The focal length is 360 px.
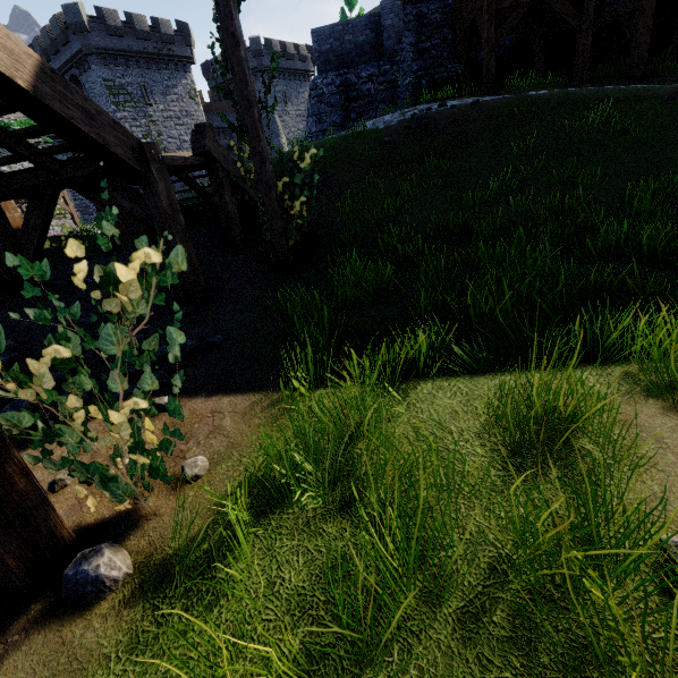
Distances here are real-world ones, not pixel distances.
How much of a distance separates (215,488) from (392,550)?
128 cm

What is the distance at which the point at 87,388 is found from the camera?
216 centimetres

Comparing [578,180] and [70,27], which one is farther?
[70,27]

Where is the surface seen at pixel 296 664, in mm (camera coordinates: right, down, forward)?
(-178, 1363, 1541)

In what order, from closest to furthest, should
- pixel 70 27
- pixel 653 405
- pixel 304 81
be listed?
pixel 653 405
pixel 70 27
pixel 304 81

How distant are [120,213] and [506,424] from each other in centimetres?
633

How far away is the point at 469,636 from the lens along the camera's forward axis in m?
1.53

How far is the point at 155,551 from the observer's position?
214cm

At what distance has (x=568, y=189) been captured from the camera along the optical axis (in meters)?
7.72

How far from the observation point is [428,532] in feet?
6.15

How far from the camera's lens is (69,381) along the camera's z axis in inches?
84.2

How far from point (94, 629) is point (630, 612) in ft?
8.00

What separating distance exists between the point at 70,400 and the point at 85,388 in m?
0.10

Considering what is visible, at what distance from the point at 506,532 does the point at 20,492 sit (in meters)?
2.60

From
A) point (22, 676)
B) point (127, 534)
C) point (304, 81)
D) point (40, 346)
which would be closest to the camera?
point (22, 676)

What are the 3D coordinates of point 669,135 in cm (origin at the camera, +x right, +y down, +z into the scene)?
(744, -459, 812)

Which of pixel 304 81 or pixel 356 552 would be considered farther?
pixel 304 81

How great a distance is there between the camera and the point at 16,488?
1948 millimetres

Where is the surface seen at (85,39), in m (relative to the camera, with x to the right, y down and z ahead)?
(-21.21, -25.12, 29.88)

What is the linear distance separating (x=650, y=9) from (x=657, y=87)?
13.0 feet

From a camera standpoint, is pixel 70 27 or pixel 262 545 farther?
pixel 70 27

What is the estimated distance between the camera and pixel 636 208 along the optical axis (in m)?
6.33

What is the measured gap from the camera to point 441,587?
5.63 ft
